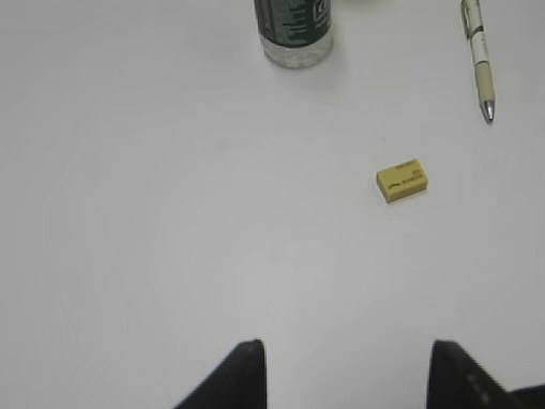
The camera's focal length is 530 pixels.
<question>Which thirds line could the pen located at 475,21 reach without crossing the centre of the frame: right or left?
A: left
B: right</question>
<answer>B</answer>
<question>If you swept your gaze across the photo from one side edge to the other, which edge, left or right, should you start from to reach the pen located at 475,21 as early as possible?
A: left
B: right</question>
<answer>B</answer>
<question>If you had to point to where the yellow eraser located at 402,181 is, would you point right or left of centre?
A: right
B: left</question>
<answer>A</answer>
